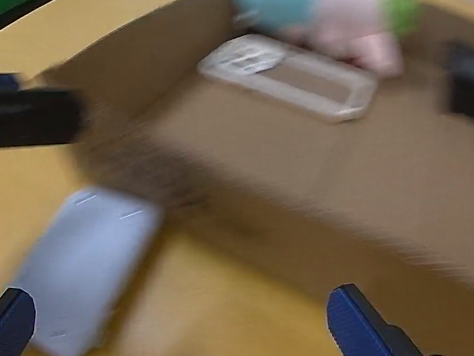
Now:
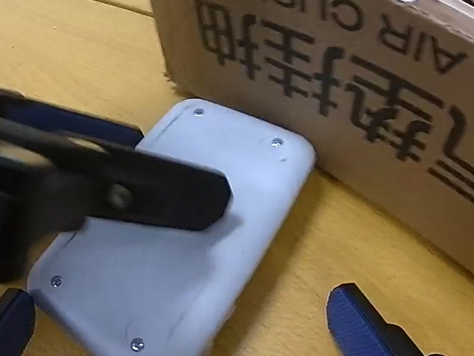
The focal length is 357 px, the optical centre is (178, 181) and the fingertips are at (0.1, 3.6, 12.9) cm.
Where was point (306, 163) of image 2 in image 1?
[156, 219]
